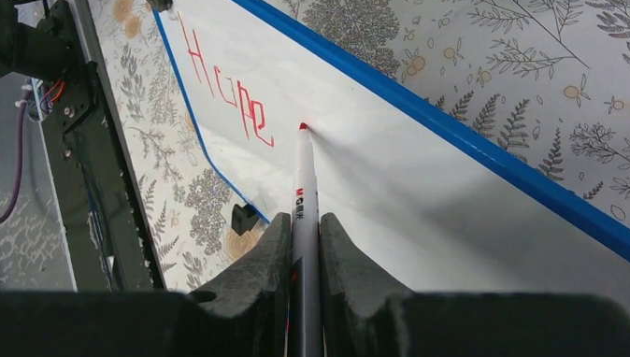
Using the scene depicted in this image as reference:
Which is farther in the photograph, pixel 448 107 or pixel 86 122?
pixel 86 122

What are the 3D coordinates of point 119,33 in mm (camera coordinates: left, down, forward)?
(251, -186, 508)

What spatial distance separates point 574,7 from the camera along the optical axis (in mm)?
276

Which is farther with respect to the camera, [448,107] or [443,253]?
[448,107]

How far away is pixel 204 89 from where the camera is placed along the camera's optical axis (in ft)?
0.873

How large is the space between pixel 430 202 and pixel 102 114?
47.4 cm

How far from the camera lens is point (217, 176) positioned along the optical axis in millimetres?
405

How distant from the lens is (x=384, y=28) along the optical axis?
1.114ft

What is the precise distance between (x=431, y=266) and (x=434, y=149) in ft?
0.234

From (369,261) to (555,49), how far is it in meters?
0.261

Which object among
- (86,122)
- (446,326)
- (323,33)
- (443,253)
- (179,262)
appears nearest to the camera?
(446,326)

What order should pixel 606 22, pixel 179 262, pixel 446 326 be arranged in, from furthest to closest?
pixel 179 262
pixel 606 22
pixel 446 326

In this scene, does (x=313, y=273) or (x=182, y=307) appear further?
(x=313, y=273)

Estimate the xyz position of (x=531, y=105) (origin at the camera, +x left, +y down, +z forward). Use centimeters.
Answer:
(-15.1, -5.1, 28.2)

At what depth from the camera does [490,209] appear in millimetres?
128

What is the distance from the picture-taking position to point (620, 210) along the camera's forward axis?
0.253 m

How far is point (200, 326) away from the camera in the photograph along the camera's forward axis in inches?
1.56

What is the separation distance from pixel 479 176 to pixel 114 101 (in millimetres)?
500

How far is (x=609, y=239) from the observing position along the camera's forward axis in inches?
4.03

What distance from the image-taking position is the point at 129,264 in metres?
0.447

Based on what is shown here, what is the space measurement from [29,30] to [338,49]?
1.711 ft

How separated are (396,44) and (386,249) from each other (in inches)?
7.69

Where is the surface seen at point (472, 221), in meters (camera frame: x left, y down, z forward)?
(-0.054, 0.014, 0.139)
